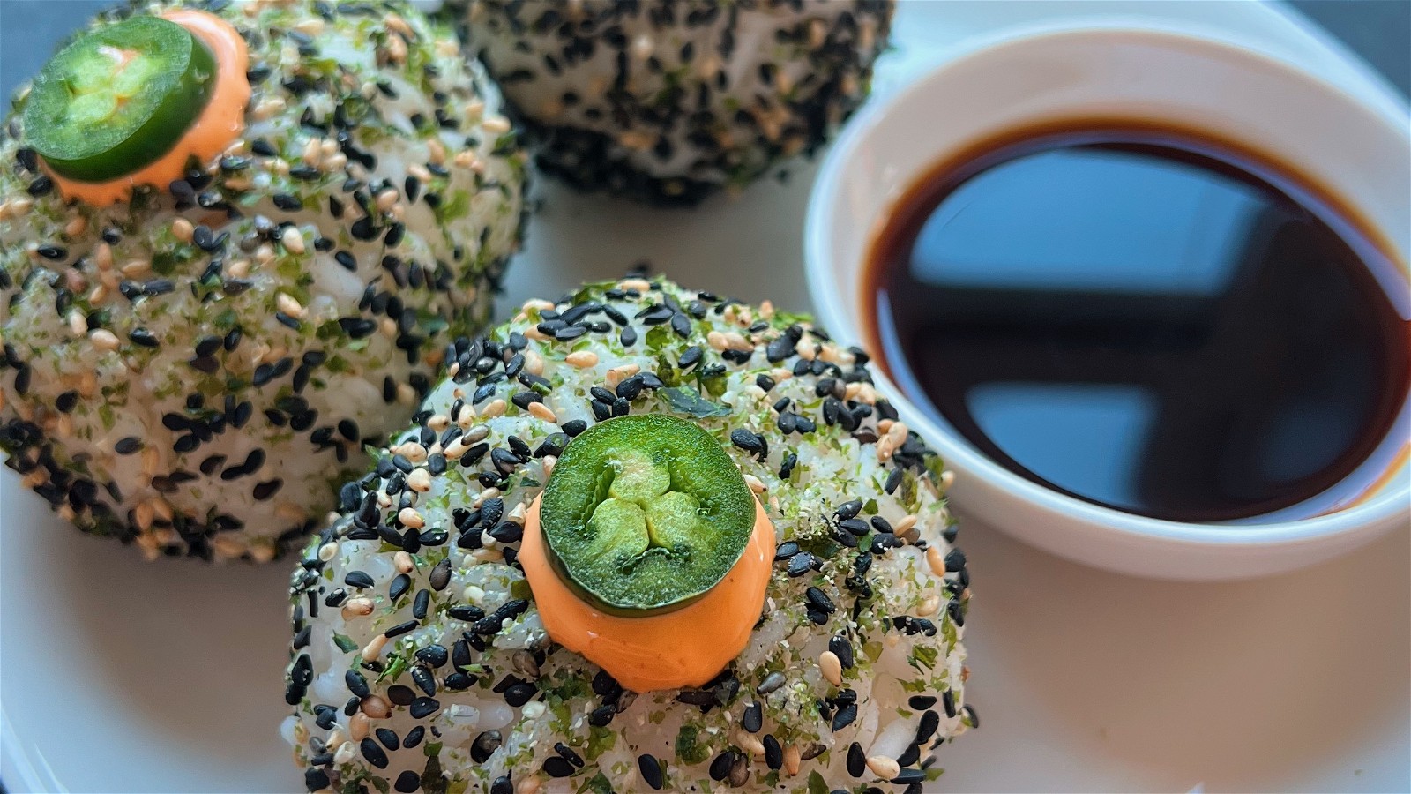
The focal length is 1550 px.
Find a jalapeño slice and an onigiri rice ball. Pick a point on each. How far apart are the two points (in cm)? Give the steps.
Jalapeño slice: at (644, 513), depth ≈ 13.6 cm
Onigiri rice ball: at (543, 708), depth ≈ 14.5 cm
Difference across the image ≈ 2.1 cm
Depth difference = 14.5 − 13.6 = 0.9 cm
Distance = √(difference across the image² + depth difference²) = √(2.1² + 0.9²) = 2.3 cm
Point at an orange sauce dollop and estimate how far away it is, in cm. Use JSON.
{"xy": [655, 634], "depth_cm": 13.6}
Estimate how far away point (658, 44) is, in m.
0.206
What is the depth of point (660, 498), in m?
0.137
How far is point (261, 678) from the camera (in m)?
0.189
